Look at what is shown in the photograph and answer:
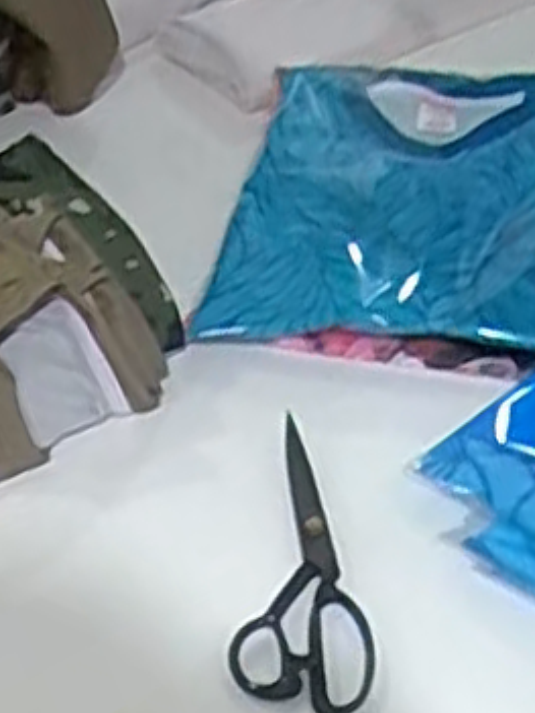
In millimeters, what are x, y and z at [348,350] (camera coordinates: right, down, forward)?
(53, -3, 848)

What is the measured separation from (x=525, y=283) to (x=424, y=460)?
0.550 ft

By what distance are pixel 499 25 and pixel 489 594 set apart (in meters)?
0.623

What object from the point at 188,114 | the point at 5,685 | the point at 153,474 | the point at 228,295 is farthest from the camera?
the point at 188,114

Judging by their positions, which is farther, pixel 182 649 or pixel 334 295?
pixel 334 295

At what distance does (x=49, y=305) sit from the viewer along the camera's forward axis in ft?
2.651

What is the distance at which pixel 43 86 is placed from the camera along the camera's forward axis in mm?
1076

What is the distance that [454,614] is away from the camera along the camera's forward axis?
697 millimetres

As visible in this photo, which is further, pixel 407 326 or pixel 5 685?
pixel 407 326

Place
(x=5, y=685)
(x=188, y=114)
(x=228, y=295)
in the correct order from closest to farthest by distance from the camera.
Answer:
1. (x=5, y=685)
2. (x=228, y=295)
3. (x=188, y=114)

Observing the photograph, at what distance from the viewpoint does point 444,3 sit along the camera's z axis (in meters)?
1.167

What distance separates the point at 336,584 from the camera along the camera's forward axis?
0.718 metres

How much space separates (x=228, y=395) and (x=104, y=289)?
0.106 metres

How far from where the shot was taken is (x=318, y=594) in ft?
2.332

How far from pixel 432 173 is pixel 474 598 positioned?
387 millimetres

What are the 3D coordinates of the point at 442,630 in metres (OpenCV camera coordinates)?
(0.095, 0.150, 0.691)

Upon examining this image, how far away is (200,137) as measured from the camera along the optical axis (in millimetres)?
1034

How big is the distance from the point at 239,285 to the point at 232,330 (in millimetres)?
36

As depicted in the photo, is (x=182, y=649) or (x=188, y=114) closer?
(x=182, y=649)

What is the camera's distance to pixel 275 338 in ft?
2.800

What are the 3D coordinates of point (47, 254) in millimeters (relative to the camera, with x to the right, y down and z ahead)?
(-145, -67, 846)

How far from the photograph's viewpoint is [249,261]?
35.85 inches

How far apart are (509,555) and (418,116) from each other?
0.428 metres
